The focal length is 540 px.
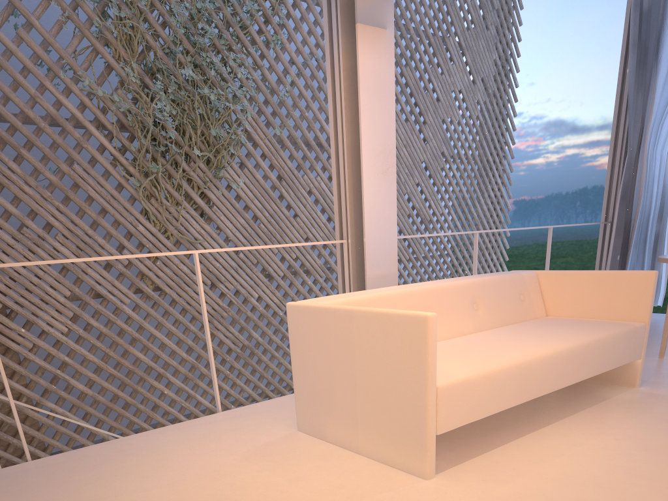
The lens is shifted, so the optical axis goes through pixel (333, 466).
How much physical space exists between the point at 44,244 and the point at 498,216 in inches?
167

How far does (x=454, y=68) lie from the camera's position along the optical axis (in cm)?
418

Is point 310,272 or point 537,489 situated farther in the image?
point 310,272

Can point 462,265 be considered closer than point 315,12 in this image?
No

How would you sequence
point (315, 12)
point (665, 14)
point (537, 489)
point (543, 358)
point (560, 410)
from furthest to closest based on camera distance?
1. point (315, 12)
2. point (665, 14)
3. point (560, 410)
4. point (543, 358)
5. point (537, 489)

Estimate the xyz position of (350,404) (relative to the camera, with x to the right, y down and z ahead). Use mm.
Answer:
(40, -148, 1290)

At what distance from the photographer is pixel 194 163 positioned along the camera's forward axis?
2.97 m

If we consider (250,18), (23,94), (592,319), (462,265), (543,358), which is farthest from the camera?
(462,265)

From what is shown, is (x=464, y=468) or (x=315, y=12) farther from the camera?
(x=315, y=12)

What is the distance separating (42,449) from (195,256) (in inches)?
68.9

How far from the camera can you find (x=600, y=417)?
1.46 m

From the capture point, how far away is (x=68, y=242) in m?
2.58

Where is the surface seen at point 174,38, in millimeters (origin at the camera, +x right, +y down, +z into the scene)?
(-788, -2113, 2653)

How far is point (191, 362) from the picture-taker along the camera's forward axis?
10.5ft

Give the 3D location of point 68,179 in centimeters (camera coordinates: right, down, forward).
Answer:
(-186, -201, 375)

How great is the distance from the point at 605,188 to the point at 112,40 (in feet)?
8.42

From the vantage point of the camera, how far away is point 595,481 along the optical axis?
110 cm

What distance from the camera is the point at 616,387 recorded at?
5.61ft

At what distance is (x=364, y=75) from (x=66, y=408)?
3398mm

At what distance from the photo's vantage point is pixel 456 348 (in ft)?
4.51

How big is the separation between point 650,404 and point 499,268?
13.9 feet

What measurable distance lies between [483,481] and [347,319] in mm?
467

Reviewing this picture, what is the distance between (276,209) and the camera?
335 centimetres
